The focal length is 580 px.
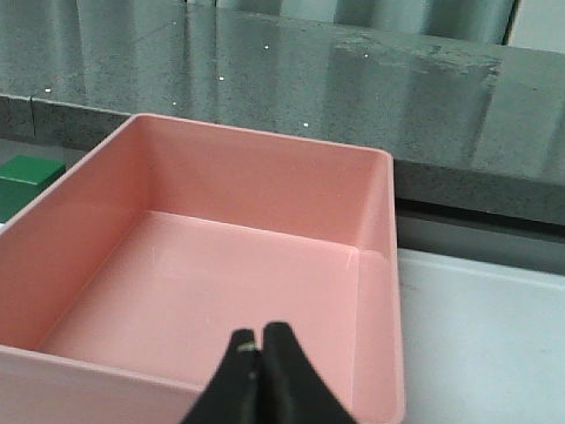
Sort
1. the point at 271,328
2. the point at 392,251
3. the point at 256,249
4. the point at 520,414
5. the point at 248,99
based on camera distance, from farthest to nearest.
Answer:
the point at 248,99 > the point at 256,249 > the point at 520,414 > the point at 392,251 > the point at 271,328

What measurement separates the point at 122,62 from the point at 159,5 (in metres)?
0.409

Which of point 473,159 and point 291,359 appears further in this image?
point 473,159

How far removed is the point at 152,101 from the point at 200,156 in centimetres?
10.4

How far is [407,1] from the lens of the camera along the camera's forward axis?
1.109m

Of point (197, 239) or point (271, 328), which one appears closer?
point (271, 328)

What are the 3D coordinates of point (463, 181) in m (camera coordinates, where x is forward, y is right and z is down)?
(0.542, 0.166, -0.028)

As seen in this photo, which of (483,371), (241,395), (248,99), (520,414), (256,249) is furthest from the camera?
(248,99)

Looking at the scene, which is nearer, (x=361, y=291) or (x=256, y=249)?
(x=361, y=291)

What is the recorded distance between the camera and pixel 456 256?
1.921 feet

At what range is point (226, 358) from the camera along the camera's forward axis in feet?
0.320

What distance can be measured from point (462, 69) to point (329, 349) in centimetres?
61.5

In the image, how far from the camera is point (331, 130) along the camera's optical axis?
58.9 centimetres

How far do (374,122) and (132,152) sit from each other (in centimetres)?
26.2

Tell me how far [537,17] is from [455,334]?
2.681ft

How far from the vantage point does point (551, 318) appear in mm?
511

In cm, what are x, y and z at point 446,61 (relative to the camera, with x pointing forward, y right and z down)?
(93.8, 26.1, -23.9)

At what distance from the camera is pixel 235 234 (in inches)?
21.90

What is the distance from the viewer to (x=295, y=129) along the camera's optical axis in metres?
0.580

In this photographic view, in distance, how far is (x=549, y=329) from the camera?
1.637ft

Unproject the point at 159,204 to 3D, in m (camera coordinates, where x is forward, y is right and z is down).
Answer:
(0.569, -0.123, -0.007)

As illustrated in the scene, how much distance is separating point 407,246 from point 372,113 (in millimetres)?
163

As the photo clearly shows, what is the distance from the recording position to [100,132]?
0.561 metres
